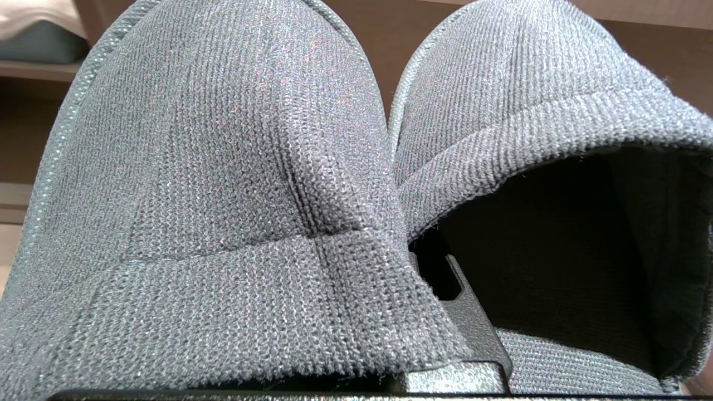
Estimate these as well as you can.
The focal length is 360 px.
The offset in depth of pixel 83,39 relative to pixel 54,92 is -51.4 centimetres.
